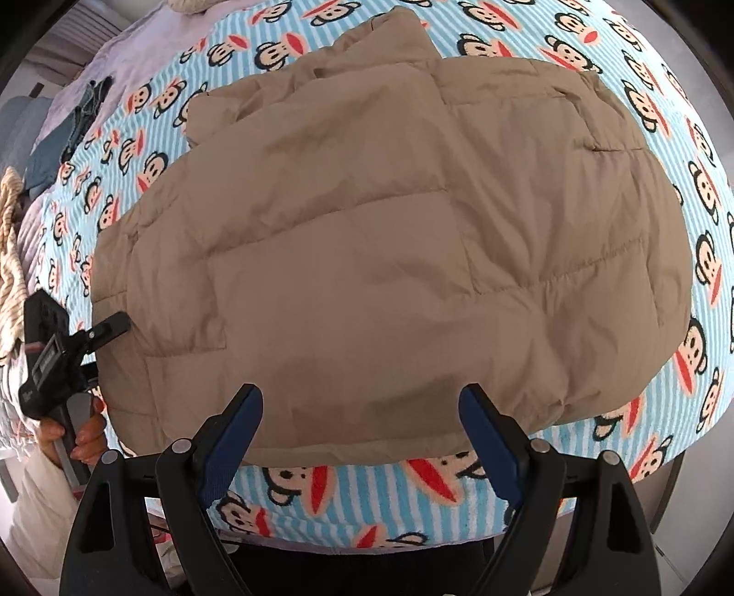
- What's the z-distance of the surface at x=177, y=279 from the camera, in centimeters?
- 15.5 centimeters.
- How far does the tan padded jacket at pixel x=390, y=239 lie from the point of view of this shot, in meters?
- 0.130 meters.
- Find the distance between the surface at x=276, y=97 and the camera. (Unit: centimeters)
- 17.0 centimeters.
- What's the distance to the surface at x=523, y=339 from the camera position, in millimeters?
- 121 millimeters.
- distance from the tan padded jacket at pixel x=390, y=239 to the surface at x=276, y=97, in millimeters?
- 164 millimeters.
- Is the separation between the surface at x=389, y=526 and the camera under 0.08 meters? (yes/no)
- No.
